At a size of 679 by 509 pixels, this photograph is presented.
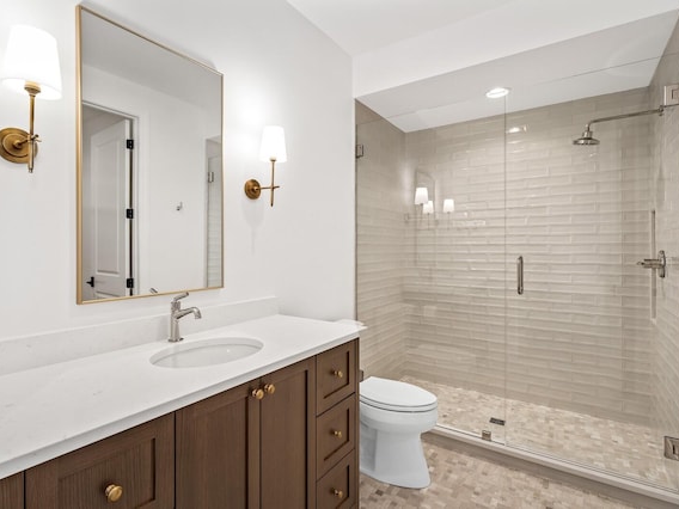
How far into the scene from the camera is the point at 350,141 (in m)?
2.75

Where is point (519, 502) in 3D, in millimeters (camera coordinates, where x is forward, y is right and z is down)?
(1936, 877, 1213)

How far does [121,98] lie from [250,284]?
3.07ft

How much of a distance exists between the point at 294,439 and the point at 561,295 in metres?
2.10

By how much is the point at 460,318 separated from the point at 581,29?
1.80 m

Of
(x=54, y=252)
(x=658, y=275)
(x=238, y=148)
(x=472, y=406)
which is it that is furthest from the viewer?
(x=472, y=406)

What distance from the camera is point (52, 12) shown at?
1161mm

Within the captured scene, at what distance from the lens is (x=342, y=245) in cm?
262

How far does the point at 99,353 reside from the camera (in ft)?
4.11

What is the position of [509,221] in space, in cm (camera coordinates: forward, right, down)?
(263, 113, -22)

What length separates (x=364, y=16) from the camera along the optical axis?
7.38 ft

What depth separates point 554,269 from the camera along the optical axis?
2.59 m

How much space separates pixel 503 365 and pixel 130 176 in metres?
2.49

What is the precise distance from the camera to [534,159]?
2.59 meters

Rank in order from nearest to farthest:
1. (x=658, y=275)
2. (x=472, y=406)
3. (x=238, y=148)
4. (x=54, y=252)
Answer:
(x=54, y=252) < (x=238, y=148) < (x=658, y=275) < (x=472, y=406)

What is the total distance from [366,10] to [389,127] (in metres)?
0.84

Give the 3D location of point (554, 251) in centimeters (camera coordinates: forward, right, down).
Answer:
(258, 139, -2)

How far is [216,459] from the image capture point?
39.8 inches

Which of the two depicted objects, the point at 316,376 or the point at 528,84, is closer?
the point at 316,376

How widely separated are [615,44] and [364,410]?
2.33 metres

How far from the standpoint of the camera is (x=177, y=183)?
156 cm

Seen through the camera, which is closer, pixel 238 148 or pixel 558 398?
pixel 238 148

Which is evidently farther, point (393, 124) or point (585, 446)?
point (393, 124)
